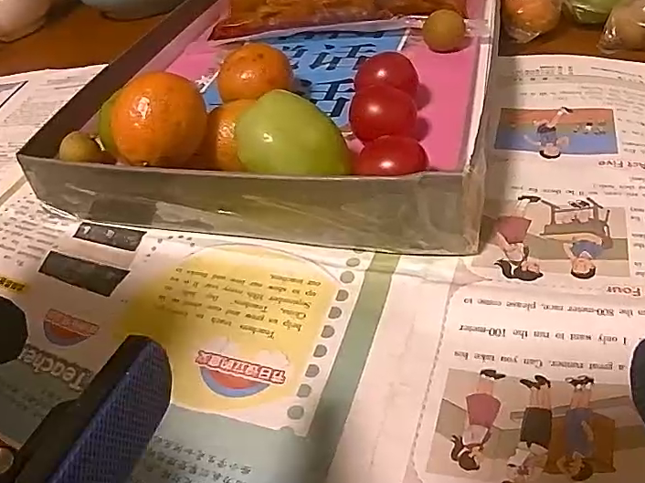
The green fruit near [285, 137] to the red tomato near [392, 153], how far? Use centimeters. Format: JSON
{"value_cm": 4}
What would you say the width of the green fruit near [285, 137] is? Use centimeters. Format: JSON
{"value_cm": 4}
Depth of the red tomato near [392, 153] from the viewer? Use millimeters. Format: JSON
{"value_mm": 214}
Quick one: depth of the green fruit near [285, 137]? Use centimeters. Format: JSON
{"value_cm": 21}
